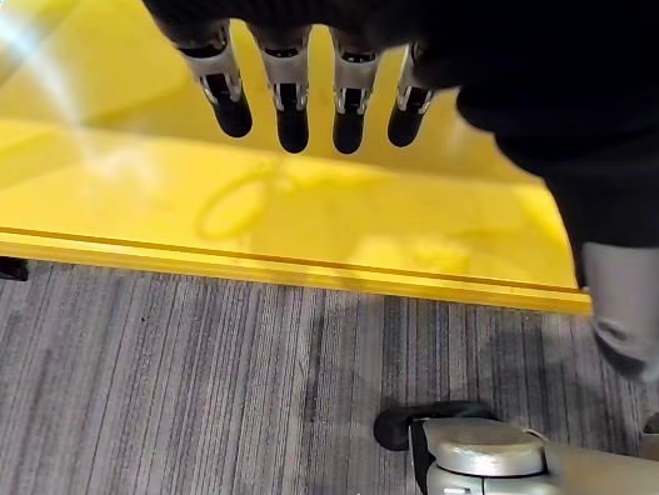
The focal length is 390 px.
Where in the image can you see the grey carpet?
(169,411)

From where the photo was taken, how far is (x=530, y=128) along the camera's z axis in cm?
6.7

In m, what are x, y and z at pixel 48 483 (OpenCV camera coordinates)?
(-0.363, 0.305, 0.490)

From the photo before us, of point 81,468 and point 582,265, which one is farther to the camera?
point 81,468

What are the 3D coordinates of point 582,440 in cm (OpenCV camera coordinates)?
(36.4, 27.9, 55.4)

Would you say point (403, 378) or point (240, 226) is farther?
point (403, 378)

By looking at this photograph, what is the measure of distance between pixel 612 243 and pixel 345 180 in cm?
37.0

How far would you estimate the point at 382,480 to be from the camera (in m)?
0.522

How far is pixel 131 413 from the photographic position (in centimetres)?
52.5

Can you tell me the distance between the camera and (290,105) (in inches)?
5.69

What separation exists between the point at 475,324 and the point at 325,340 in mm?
234

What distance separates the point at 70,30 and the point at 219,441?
0.569m

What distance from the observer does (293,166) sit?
0.446m

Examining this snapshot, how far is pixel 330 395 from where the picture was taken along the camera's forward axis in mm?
553

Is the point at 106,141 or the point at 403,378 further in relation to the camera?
the point at 403,378

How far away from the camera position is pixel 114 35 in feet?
1.628

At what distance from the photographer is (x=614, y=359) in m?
0.108

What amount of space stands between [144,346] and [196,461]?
0.572 ft
